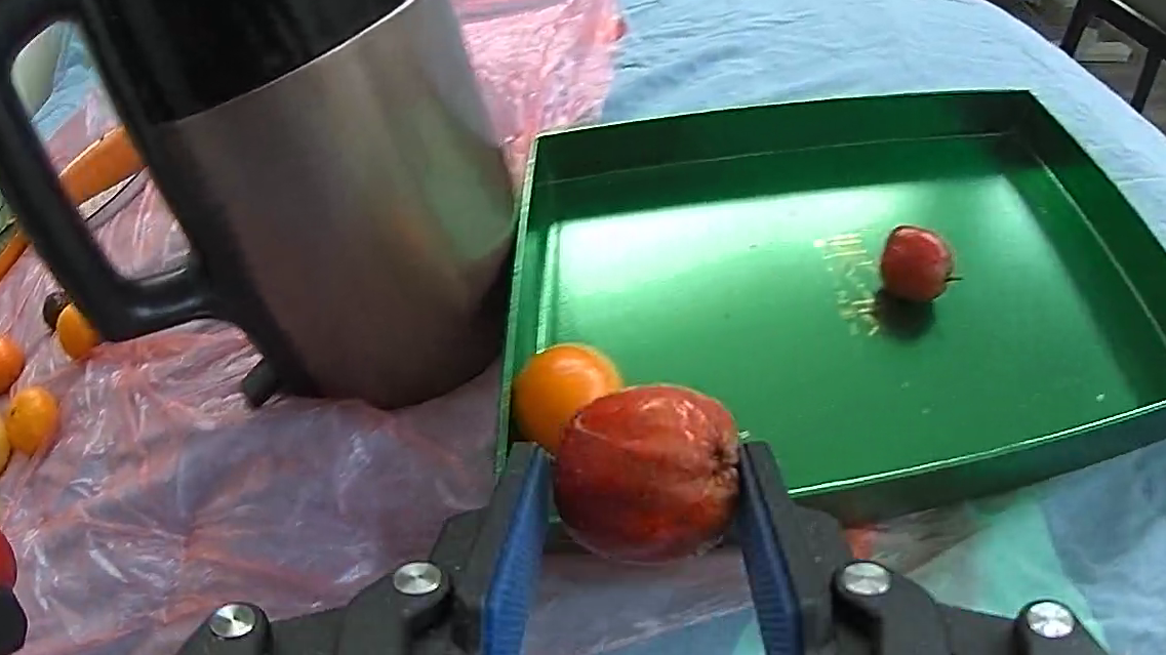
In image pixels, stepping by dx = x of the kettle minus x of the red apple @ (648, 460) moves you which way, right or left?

Left

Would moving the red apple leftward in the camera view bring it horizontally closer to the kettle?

Yes

